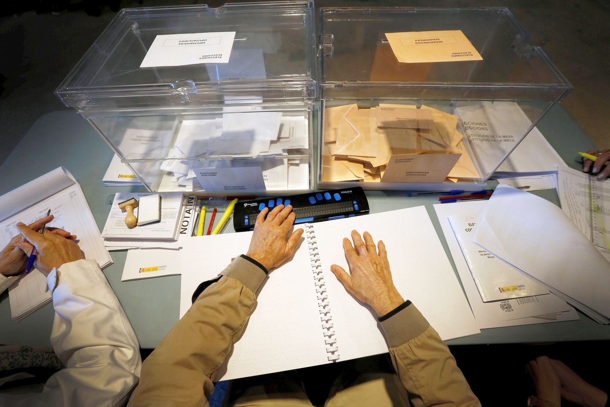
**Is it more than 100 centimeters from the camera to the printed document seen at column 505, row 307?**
no

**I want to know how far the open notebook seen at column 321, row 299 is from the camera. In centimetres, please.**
The open notebook seen at column 321, row 299 lies at roughly 55.4 centimeters from the camera.

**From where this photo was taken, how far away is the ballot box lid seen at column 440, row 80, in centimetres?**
Seen from the camera, the ballot box lid seen at column 440, row 80 lies at a depth of 58.6 centimeters.

